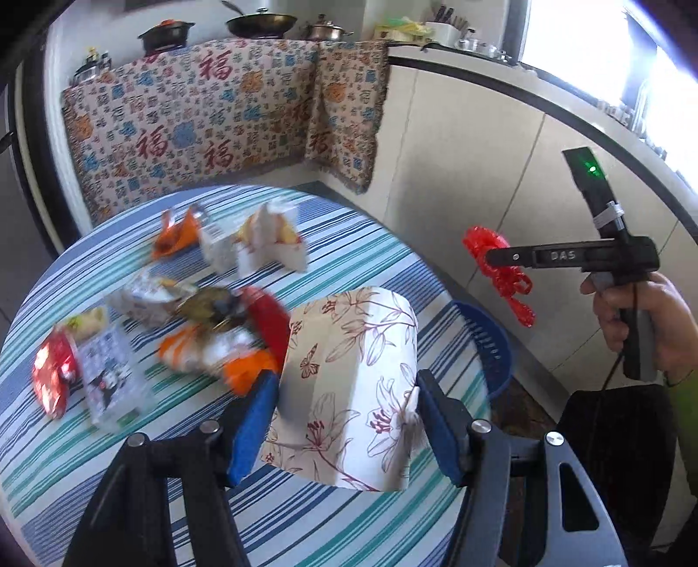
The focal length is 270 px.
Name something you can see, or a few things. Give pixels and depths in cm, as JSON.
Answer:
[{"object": "striped tabletop", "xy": [306, 524], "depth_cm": 12.9}, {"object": "floral paper sheet", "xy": [349, 384], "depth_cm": 8.9}]

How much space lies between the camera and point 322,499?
143mm

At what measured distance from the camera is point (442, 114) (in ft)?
1.942

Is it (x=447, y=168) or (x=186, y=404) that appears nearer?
(x=186, y=404)

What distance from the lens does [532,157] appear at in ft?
1.493

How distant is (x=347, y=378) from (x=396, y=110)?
90.8 cm

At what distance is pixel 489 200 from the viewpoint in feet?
2.017

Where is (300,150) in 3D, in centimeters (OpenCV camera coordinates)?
(-18.7, -64.0, 100.4)

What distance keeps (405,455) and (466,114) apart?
779 mm

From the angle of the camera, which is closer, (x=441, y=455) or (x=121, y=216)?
(x=441, y=455)

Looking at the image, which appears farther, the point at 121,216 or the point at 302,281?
the point at 121,216

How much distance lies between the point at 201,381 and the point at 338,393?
157 mm

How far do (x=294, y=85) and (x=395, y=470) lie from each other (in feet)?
3.696

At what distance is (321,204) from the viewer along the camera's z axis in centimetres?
40.6

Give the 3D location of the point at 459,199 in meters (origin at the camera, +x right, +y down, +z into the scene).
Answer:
(0.338, -0.298, 0.696)

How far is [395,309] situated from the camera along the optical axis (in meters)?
0.106

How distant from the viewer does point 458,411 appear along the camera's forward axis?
81 mm

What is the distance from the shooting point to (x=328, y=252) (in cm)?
32.3
